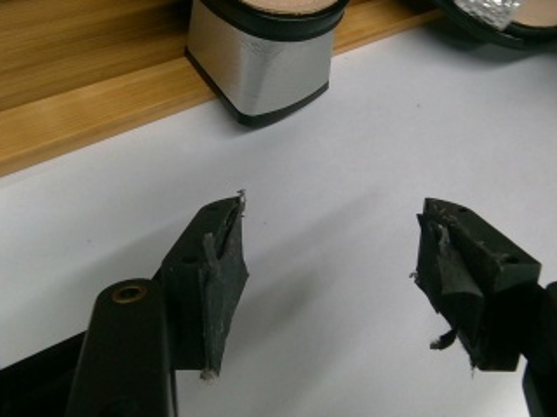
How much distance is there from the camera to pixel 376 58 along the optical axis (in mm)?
210

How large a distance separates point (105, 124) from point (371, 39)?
148mm

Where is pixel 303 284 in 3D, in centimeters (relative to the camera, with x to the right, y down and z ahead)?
(1.0, 3.0, 14.8)

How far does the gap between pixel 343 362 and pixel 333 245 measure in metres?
0.04

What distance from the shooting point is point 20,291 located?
131mm

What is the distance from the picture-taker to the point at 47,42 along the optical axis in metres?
0.17

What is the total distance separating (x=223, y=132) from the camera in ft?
0.56

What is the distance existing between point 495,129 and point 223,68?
0.506 ft

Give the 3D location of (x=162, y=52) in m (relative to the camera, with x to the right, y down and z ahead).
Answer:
(-0.053, -0.073, 0.178)

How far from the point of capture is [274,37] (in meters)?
0.13

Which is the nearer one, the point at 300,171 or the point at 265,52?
the point at 265,52

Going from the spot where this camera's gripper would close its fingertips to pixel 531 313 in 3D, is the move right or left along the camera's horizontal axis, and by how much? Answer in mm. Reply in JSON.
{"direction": "right", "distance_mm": 31}

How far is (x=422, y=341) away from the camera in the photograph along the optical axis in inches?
5.75

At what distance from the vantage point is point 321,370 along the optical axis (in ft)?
0.44

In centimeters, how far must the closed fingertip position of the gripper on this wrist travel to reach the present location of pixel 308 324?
4.8

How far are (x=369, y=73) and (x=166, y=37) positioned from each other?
10.6cm

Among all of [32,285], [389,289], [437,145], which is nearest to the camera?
[32,285]

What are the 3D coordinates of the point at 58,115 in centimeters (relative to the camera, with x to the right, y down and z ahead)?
(-8.5, -3.6, 15.1)

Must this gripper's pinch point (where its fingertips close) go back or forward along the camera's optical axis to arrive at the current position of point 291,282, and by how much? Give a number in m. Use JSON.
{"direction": "forward", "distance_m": 0.035}

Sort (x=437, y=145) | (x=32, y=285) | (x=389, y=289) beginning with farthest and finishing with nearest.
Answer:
(x=437, y=145), (x=389, y=289), (x=32, y=285)

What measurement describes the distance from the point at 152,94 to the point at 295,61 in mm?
64

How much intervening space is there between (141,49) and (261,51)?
0.07 meters

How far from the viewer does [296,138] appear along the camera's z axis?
0.579 feet

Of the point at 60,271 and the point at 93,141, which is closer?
the point at 60,271

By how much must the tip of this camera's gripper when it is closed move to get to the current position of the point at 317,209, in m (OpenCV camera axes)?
(0.000, -0.006, 0.051)

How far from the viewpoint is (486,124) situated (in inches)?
8.09
